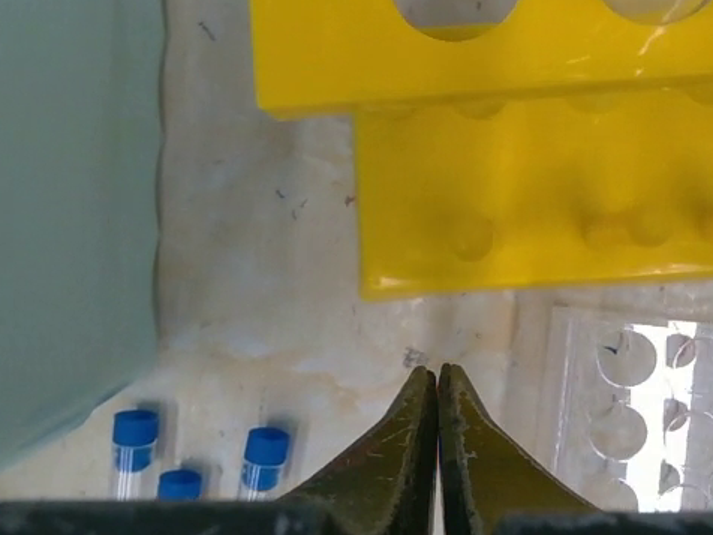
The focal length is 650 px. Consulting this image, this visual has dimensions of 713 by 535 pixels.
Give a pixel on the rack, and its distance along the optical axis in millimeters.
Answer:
(662, 122), 166 millimeters

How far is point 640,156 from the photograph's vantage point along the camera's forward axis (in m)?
0.168

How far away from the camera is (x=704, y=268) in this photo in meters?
0.168

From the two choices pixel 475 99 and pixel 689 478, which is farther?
pixel 689 478

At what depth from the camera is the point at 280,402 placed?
20.9 cm

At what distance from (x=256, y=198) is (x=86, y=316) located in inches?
2.45

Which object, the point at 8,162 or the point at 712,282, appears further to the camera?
the point at 712,282

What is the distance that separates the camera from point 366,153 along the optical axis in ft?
0.616

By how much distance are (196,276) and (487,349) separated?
9.4 cm

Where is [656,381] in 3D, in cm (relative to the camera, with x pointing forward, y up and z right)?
(18.1, -3.4, 9.0)

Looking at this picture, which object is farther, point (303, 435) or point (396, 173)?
point (303, 435)

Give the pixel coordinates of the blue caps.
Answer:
[180,484]

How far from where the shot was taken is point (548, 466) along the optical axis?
0.622 feet

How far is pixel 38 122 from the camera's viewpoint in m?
0.145

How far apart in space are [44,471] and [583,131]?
7.99 inches

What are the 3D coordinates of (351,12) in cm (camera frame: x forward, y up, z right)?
(10.8, 4.1, 0.0)

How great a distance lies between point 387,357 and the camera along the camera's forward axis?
201 mm

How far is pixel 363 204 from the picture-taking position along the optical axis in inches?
7.47

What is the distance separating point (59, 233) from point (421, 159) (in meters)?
0.091
